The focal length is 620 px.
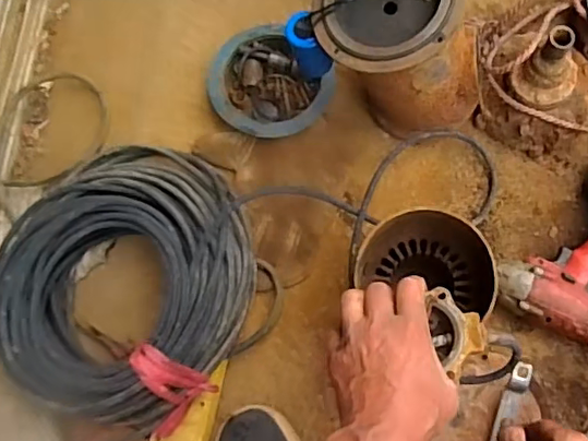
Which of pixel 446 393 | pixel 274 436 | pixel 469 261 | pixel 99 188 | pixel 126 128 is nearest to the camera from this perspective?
pixel 446 393

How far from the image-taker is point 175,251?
2.241 feet

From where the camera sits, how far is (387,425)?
1.449 feet

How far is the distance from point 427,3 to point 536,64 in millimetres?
162

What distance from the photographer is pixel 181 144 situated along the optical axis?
0.80 metres

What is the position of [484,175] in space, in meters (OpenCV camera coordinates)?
(0.241, -0.057, 0.752)

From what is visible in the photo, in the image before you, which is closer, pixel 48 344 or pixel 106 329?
pixel 48 344

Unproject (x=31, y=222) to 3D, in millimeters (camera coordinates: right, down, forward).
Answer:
(-304, 1, 781)

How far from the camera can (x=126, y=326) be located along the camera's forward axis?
2.603ft

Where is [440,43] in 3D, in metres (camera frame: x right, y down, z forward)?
(0.139, -0.168, 0.566)

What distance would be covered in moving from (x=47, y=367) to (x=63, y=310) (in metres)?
0.10

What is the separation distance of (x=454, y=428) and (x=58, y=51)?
0.75 meters

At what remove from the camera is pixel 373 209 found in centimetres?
77.1

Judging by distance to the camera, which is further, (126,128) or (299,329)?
(126,128)

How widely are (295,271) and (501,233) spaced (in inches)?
10.15

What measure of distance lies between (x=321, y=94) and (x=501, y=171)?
0.820 ft

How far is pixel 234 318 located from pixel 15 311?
234 mm

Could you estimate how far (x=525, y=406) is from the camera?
660 mm

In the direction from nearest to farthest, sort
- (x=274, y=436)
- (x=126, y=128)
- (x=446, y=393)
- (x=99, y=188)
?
(x=446, y=393)
(x=274, y=436)
(x=99, y=188)
(x=126, y=128)

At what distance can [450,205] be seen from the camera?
0.75m

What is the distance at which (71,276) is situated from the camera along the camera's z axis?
80.9 cm

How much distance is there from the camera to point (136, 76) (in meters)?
0.86
